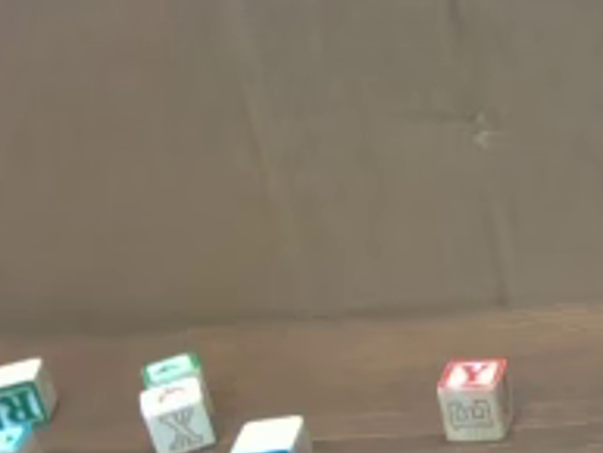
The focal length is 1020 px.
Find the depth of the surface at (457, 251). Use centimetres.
Approximately 65.1 centimetres

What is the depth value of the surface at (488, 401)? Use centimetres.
Approximately 48.6 centimetres

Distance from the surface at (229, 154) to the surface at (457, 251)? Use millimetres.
Approximately 162 millimetres

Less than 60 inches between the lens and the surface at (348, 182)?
Yes

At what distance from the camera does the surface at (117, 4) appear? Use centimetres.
Approximately 68.9 centimetres

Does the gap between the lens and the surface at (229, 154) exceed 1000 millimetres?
No

